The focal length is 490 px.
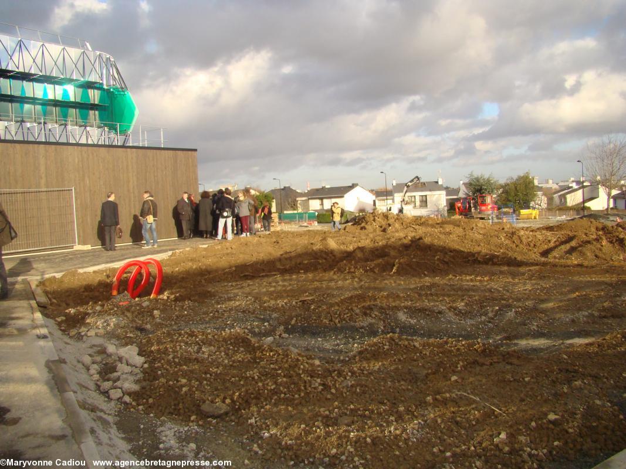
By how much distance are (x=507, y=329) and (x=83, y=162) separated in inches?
562

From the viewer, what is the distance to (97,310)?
24.2 feet

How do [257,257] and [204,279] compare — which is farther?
[257,257]

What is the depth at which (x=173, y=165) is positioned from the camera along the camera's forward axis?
1847cm

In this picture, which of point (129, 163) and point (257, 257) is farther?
point (129, 163)

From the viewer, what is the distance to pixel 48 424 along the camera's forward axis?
3254 mm

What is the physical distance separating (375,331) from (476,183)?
68585mm

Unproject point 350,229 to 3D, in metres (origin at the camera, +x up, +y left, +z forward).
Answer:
(0.18, -1.34, 17.42)

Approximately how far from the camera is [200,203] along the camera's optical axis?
17453mm

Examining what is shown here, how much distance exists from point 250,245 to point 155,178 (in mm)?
6230

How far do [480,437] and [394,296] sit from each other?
4604mm

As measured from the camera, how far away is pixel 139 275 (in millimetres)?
10078

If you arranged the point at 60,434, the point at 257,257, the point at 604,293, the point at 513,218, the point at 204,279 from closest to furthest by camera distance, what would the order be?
the point at 60,434
the point at 604,293
the point at 204,279
the point at 257,257
the point at 513,218

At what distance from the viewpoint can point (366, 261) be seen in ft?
38.7

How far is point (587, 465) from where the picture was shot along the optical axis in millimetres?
3219

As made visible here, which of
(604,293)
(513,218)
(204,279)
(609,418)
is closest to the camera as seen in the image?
(609,418)

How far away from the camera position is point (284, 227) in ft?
128

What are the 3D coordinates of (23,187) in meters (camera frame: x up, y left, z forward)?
(1.41, 8.77, 14.75)

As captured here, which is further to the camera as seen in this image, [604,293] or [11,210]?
[11,210]

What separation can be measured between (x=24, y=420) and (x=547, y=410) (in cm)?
387

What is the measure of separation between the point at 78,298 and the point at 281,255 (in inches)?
208

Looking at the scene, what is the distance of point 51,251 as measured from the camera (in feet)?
49.1

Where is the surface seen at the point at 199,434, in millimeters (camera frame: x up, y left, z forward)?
(-1547, 874, 3762)
